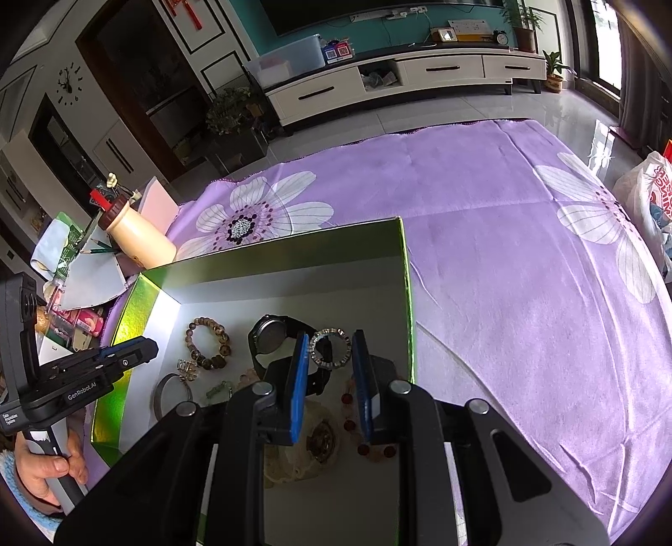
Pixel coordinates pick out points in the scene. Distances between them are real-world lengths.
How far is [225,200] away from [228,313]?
0.240 m

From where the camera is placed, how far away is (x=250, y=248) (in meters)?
0.182

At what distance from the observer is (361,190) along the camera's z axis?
0.291m

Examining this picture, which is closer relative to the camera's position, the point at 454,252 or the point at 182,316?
the point at 454,252

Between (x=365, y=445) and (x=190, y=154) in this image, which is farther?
(x=190, y=154)

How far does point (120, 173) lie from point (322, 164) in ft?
9.624

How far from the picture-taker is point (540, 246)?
0.173 meters

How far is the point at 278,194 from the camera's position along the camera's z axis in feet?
1.135

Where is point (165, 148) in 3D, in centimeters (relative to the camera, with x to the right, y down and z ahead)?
(-170.6, -127.5, 201.8)

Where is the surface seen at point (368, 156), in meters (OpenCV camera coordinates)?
(0.051, -0.163, 0.334)

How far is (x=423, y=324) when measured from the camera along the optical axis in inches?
7.04

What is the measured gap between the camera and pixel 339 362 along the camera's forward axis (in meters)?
0.126

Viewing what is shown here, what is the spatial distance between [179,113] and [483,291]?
3600 mm

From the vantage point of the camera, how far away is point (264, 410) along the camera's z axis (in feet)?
0.236

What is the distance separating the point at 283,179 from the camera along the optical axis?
0.369 metres

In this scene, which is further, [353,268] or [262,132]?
[262,132]

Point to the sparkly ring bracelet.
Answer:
[330, 348]

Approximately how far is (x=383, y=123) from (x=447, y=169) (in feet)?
4.211
